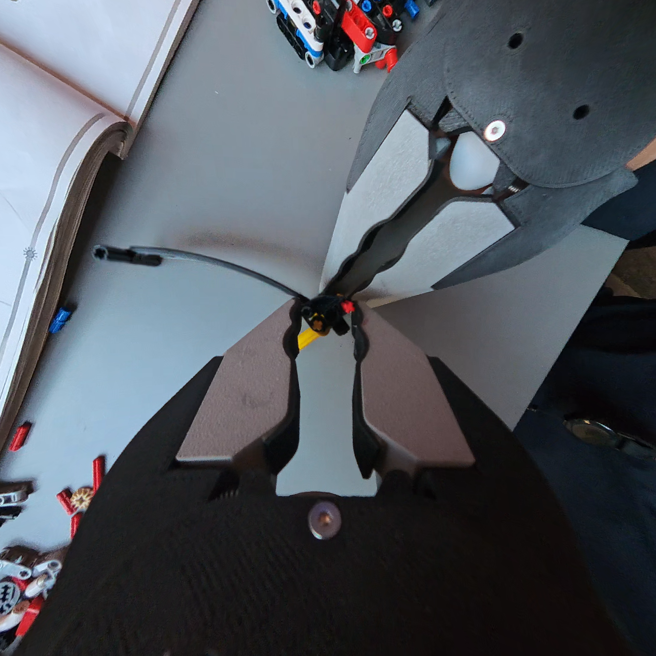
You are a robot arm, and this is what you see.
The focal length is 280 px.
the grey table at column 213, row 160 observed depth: 162 millimetres
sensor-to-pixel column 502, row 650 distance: 37 millimetres
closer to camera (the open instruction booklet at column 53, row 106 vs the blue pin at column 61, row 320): The open instruction booklet
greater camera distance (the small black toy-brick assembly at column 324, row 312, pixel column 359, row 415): The small black toy-brick assembly at column 324, row 312
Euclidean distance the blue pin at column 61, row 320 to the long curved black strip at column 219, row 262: 94 millimetres
